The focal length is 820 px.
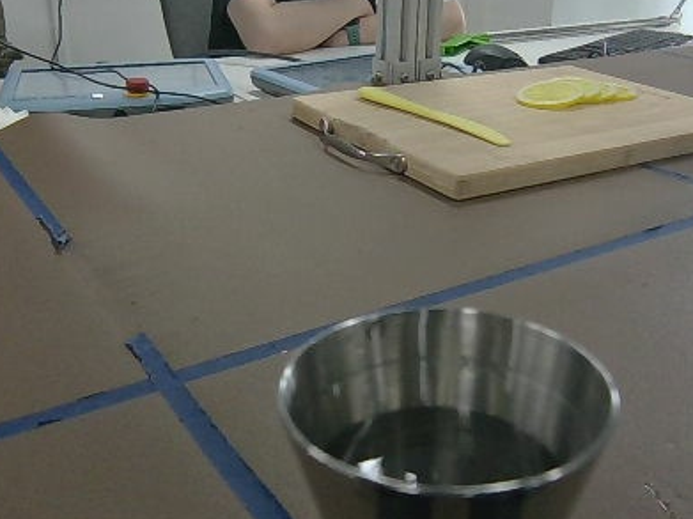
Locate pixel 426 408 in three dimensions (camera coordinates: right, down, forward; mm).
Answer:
(19, 36, 201)

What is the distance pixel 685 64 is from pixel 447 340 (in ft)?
2.911

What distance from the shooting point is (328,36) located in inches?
60.40

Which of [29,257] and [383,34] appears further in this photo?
[383,34]

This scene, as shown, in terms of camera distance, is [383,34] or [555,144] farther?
[383,34]

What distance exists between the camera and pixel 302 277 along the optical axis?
0.429 metres

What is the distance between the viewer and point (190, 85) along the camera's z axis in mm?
1126

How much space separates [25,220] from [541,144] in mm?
347

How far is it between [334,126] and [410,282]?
0.820ft

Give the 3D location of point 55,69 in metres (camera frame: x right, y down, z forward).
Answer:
(-0.422, -0.276, 1.201)

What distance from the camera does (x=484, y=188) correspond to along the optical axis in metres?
0.532

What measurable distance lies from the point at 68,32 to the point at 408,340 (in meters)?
2.500

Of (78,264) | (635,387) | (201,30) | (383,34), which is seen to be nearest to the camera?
(635,387)

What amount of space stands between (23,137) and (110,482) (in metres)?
0.428

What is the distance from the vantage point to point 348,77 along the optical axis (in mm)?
1185

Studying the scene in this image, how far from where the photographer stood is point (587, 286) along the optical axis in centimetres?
42.4

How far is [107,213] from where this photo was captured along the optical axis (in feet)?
1.659

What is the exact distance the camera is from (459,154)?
55.9cm

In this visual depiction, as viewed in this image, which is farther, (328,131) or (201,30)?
(201,30)

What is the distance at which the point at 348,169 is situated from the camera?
1.928 ft

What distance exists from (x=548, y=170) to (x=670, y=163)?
11.8 centimetres

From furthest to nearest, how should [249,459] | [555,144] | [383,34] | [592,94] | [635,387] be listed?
[383,34] → [592,94] → [555,144] → [635,387] → [249,459]

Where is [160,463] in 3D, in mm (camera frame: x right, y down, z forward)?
(-65, 71, 294)
